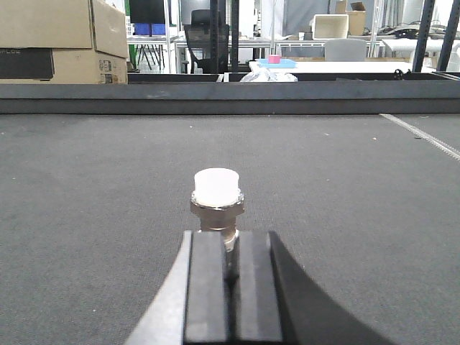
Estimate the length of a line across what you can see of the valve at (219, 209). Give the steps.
Actual size ≈ 4.2 cm
Opposite edges: (190, 209), (244, 209)
Apparent size = 244 - 190 = 54 px
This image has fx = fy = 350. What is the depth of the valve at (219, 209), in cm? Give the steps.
Distance = focal length × actual size / apparent size = 350 × 4.2 / 54 = 27.2 cm
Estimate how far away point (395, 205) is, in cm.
48.0
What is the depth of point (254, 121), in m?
0.893
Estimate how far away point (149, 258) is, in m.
0.382
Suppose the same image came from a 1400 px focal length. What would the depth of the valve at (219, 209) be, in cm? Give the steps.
Distance = focal length × actual size / apparent size = 1400 × 4.2 / 54 = 108.9 cm
